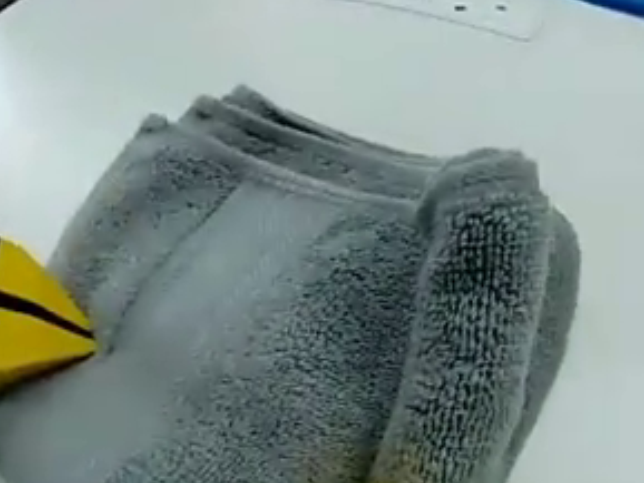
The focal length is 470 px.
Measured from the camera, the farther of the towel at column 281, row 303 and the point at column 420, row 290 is the towel at column 281, row 303.
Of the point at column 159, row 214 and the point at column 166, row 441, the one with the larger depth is the point at column 159, row 214.
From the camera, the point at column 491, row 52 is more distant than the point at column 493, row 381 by 6.8 in.
